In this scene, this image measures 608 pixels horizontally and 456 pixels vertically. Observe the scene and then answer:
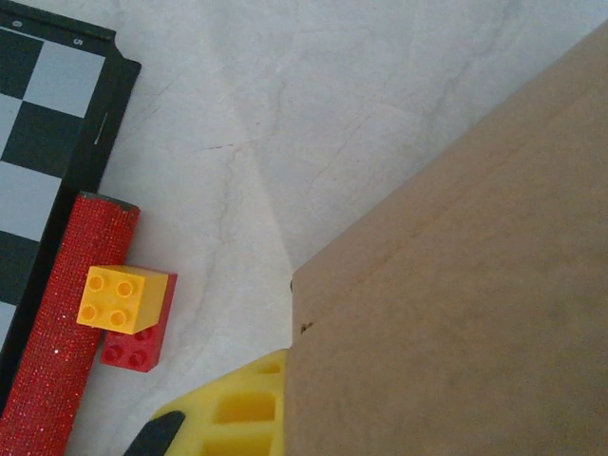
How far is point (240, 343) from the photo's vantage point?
256 millimetres

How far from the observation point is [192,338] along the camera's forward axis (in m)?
0.256

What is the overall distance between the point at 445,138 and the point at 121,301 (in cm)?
23.8

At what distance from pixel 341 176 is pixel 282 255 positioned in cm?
7.0

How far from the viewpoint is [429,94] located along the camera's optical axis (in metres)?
0.272

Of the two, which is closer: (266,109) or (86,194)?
(86,194)

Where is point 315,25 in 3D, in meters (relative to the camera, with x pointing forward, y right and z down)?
(0.276, 0.013, -0.152)

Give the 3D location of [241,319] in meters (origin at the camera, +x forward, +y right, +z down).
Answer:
(0.258, -0.039, 0.062)

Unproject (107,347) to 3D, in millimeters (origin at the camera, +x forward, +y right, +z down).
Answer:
(235, -121, 75)

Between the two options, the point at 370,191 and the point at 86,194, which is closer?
the point at 86,194

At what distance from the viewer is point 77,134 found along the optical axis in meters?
0.226

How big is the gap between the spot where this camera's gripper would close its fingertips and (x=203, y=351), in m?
0.182

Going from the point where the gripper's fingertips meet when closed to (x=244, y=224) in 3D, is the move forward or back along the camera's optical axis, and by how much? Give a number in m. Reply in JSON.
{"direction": "forward", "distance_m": 0.170}

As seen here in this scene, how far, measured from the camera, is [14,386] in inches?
8.48

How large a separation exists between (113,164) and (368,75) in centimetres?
19.5

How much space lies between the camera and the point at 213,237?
0.262m

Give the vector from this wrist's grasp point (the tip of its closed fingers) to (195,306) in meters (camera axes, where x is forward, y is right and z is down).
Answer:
(0.165, -0.072, 0.018)

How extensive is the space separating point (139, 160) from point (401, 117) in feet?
0.628

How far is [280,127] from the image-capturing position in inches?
10.58

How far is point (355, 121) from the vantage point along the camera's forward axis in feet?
0.885

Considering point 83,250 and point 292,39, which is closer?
point 83,250

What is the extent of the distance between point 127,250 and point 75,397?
9.6 cm

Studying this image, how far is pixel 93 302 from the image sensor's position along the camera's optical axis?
0.656ft

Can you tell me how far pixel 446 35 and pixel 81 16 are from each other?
0.272 m

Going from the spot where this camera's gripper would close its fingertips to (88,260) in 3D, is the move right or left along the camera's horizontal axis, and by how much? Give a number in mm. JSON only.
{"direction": "left", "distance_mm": 127}
